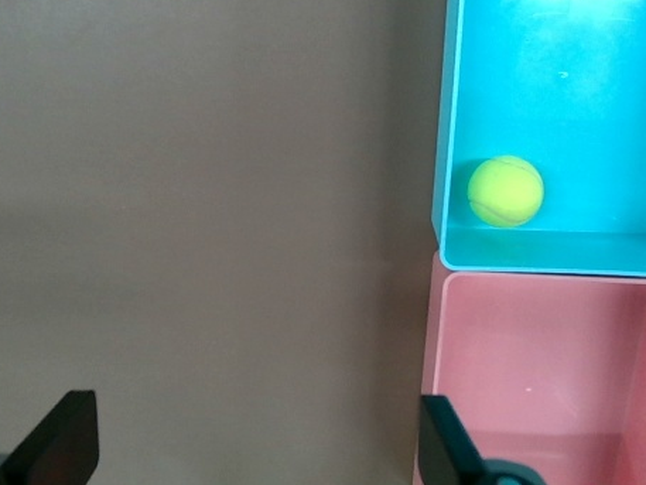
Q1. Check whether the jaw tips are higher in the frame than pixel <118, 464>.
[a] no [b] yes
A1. b

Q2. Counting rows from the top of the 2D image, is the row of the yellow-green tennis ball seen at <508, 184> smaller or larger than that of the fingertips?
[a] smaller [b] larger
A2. a

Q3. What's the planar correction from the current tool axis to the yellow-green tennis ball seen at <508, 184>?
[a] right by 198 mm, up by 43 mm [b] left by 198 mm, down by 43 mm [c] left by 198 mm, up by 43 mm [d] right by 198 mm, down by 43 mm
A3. a

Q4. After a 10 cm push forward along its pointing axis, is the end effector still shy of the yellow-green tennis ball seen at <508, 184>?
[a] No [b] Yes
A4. b

